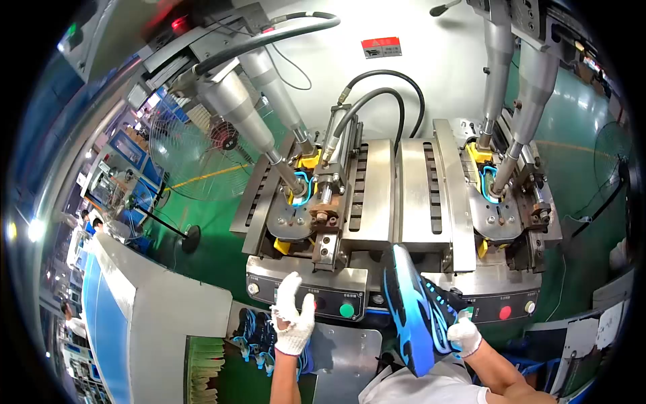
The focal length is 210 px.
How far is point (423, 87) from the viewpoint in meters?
0.593

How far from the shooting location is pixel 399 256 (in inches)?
11.30

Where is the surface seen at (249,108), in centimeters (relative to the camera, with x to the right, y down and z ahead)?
(-15.6, -20.6, 35.7)

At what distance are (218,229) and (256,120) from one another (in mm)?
2174

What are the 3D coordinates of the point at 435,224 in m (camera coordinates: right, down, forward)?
(0.269, 0.033, 0.463)

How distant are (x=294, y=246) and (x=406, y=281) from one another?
44.6 cm

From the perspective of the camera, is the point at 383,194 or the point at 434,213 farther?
the point at 383,194

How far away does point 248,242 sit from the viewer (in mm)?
578

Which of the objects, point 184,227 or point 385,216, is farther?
point 184,227

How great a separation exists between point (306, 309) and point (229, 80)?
46.8 centimetres

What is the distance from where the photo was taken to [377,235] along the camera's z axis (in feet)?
1.652

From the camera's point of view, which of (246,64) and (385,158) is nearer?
(246,64)

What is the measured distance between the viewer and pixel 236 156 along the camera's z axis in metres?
0.969

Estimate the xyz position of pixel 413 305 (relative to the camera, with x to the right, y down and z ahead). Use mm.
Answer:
(121, 132, 250)

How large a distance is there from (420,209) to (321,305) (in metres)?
0.389

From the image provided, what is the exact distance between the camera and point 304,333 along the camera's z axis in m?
0.362

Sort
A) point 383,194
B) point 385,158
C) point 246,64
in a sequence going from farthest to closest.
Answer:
point 385,158
point 383,194
point 246,64

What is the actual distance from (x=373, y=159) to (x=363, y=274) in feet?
1.123

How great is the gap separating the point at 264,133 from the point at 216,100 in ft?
0.445

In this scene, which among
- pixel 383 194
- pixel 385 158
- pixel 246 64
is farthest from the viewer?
pixel 385 158

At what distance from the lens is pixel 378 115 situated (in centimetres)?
73.7

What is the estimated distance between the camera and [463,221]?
0.417 metres

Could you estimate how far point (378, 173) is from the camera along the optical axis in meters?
0.586
